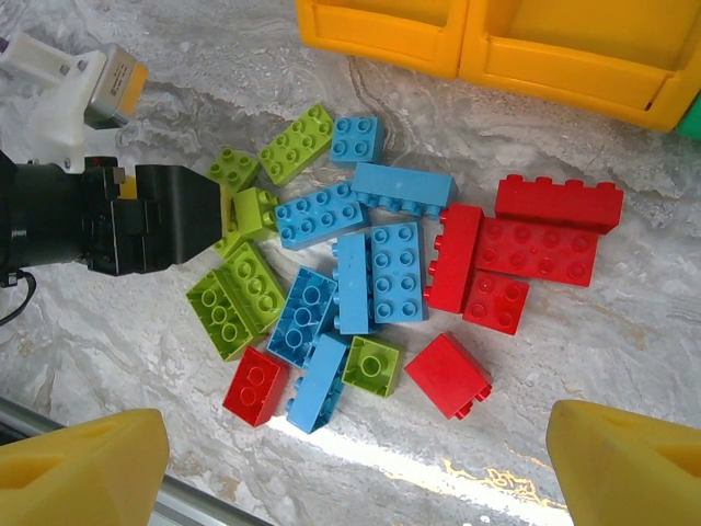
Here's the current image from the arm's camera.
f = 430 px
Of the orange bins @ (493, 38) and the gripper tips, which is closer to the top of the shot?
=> The orange bins @ (493, 38) is closer to the top edge than the gripper tips.
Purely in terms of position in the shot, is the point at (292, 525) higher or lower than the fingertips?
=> The point at (292, 525) is lower in the shot.
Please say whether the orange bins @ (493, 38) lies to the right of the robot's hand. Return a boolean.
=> true
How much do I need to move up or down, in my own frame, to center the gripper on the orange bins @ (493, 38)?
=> Looking through the wrist camera, the vertical separation between the gripper's forward line and the orange bins @ (493, 38) is 8.5 cm up.
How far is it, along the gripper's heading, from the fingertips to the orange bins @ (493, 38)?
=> Along the tool axis, the orange bins @ (493, 38) sits beyond the tool tip by 20.2 cm.
